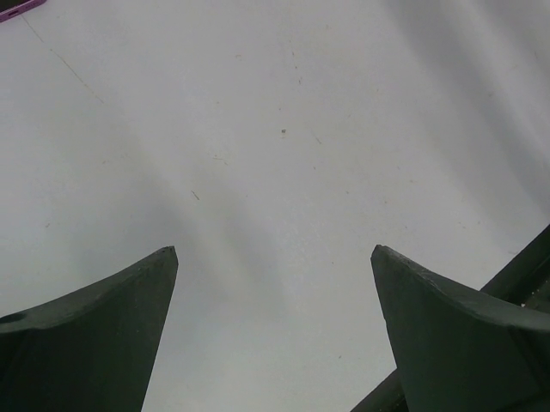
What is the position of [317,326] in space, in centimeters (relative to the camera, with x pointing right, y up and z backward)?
(3.6, -10.6, -30.2)

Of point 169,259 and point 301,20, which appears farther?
point 301,20

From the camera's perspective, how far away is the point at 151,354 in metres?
0.120

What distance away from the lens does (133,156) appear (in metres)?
0.287

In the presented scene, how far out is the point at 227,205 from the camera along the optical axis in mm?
300

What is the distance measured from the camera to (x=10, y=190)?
0.260 metres

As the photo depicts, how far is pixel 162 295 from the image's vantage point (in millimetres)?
131

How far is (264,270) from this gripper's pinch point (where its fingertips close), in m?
0.154

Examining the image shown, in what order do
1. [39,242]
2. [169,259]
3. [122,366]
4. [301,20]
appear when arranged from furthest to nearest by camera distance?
[301,20] → [39,242] → [169,259] → [122,366]

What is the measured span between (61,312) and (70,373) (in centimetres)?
1.4

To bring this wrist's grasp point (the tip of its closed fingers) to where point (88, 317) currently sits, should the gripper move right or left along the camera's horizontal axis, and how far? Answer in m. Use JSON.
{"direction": "left", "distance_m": 0.044}

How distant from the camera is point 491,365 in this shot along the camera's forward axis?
68 mm

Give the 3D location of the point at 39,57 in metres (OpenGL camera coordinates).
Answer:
(-0.203, 0.128, -0.282)

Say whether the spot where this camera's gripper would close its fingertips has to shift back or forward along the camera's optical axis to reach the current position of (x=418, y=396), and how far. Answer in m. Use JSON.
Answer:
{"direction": "back", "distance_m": 0.046}

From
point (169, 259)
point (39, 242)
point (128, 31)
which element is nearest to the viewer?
point (169, 259)

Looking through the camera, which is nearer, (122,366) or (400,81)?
(122,366)

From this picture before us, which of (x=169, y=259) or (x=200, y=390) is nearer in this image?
(x=169, y=259)

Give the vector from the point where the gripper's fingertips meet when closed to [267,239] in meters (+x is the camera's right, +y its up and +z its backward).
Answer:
(-0.007, -0.010, -0.154)

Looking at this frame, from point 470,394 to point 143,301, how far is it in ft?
0.319

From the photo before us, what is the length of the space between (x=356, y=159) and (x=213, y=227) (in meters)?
0.158

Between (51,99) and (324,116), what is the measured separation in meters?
0.245

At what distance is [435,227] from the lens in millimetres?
350

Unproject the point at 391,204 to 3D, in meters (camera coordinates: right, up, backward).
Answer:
(0.116, 0.004, -0.342)

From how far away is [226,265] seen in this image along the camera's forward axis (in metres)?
0.291

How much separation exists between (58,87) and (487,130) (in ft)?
1.459

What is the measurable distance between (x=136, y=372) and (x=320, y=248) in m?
0.225

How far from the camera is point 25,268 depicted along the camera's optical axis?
0.254m
